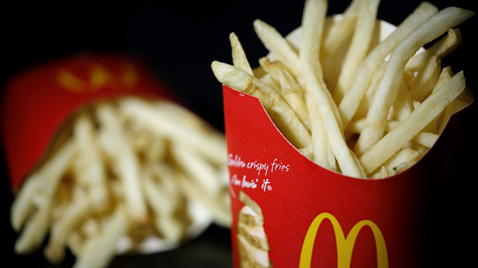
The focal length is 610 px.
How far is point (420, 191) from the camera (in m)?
0.263
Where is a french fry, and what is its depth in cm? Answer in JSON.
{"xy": [398, 70], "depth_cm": 26.2}
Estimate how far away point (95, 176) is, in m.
0.390
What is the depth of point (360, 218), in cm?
26.2
